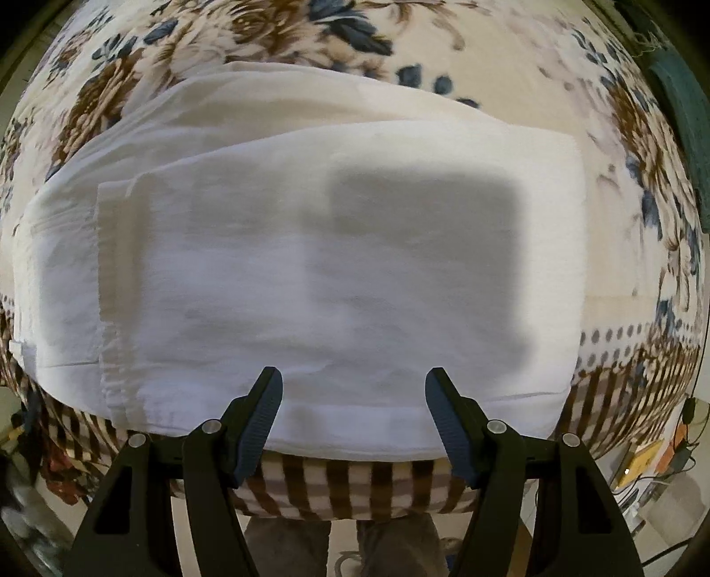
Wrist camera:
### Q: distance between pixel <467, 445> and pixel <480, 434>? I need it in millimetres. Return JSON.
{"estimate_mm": 6}

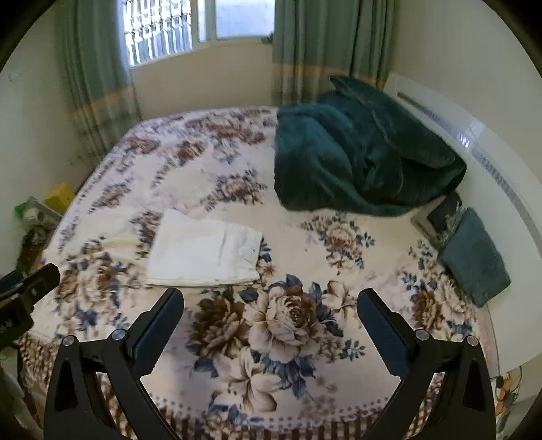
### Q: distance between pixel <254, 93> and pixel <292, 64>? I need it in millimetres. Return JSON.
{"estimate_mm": 302}

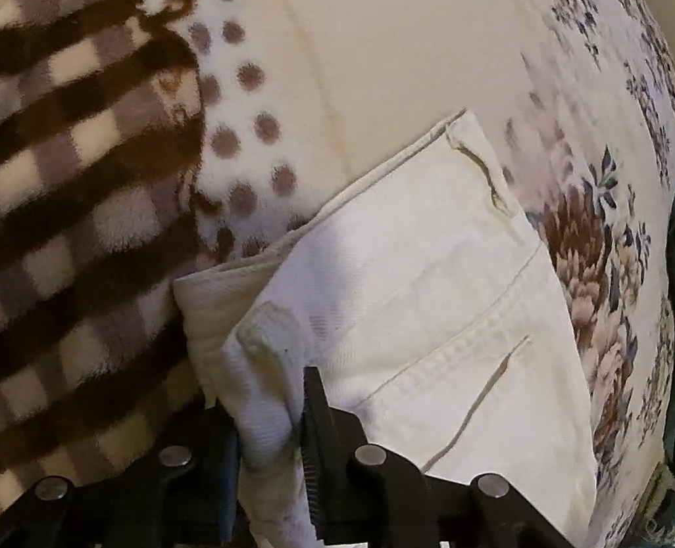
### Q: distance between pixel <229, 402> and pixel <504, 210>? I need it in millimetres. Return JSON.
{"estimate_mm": 169}

